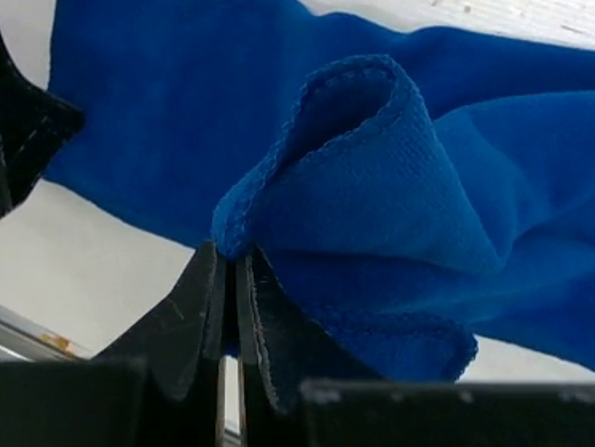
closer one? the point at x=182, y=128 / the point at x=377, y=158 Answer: The point at x=377, y=158, it seems.
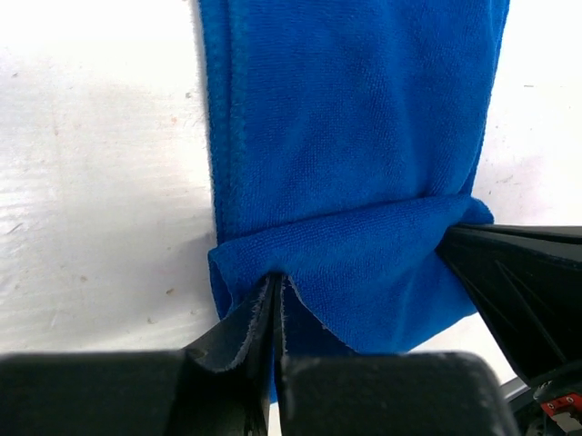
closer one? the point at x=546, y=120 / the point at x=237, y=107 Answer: The point at x=237, y=107, it seems.
